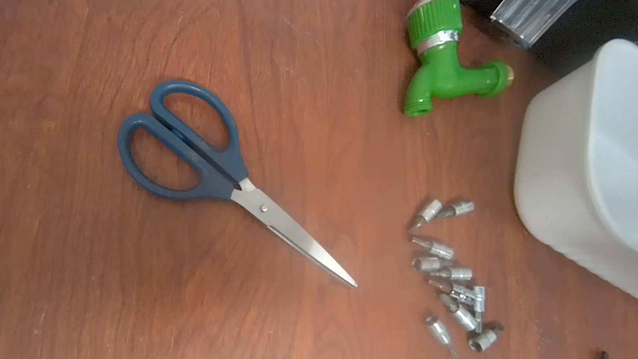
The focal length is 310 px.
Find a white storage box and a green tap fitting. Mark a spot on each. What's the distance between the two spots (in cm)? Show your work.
White storage box: at (627, 167), depth ≈ 32.8 cm
Green tap fitting: at (443, 79), depth ≈ 23.6 cm
Difference in the image plane ≈ 24.5 cm
Depth difference = 32.8 - 23.6 = 9.2 cm
Total distance = √(difference in the image plane² + depth difference²) = √(24.5² + 9.2²) = 26.2 cm
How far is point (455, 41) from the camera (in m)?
0.238
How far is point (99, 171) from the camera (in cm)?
17.0
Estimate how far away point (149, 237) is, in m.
0.173
